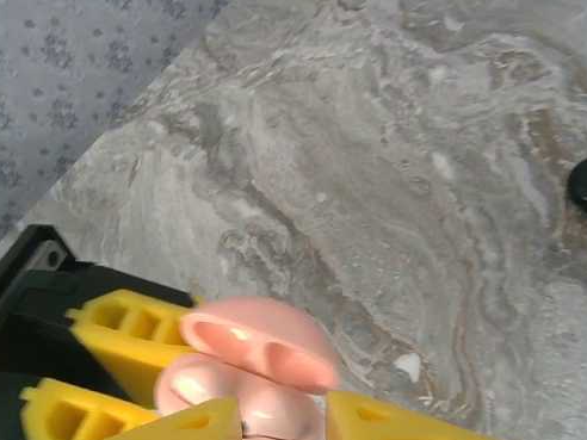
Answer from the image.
Would a right-to-left scan of this photo reach the white fleck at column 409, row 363 before the earbud at column 202, row 382?
Options: no | yes
yes
To get the white fleck sharp after focusing on the lid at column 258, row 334, would the focus have to move closer in?
Options: yes | no
no
If an outpainting tool extended the scene outward past the lid, away from the white fleck, which border would grow, left or right?
Options: right | left
left
Which way should the camera turn, right or left, for the earbud at column 202, row 382 to still be visible after whatever is at the centre of the current view has left the frame?
Options: left | right
left
